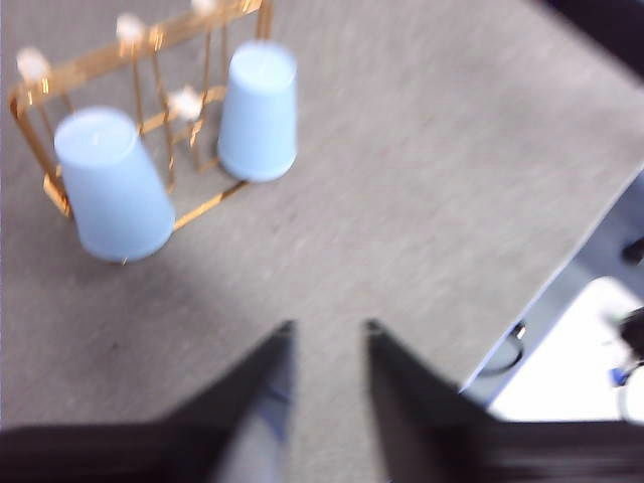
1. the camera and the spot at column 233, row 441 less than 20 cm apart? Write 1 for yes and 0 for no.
1
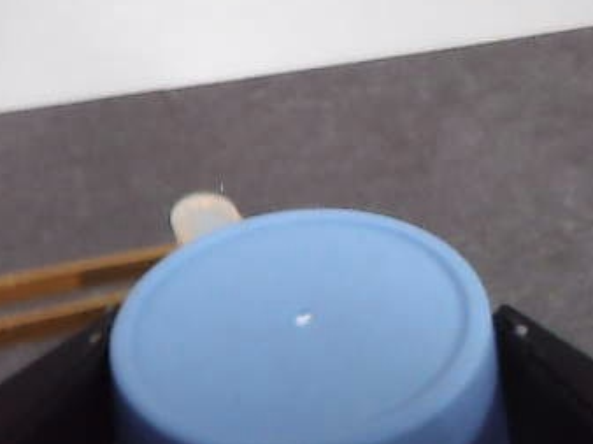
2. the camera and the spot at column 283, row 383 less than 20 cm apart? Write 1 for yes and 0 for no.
1
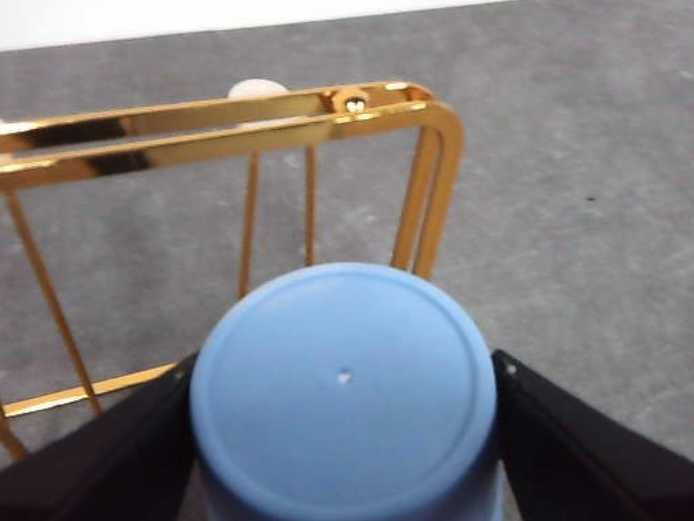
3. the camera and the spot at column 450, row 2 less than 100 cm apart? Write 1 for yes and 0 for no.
1
